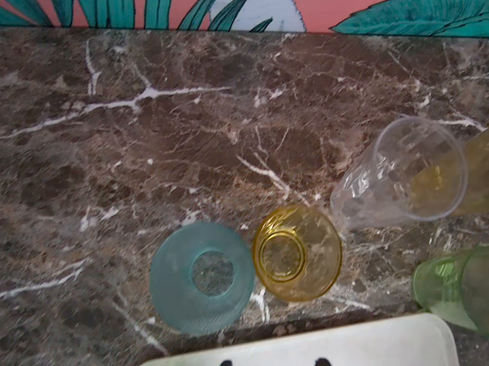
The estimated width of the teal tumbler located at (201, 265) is 7.9 cm.
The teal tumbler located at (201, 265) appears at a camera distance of 21.9 cm.
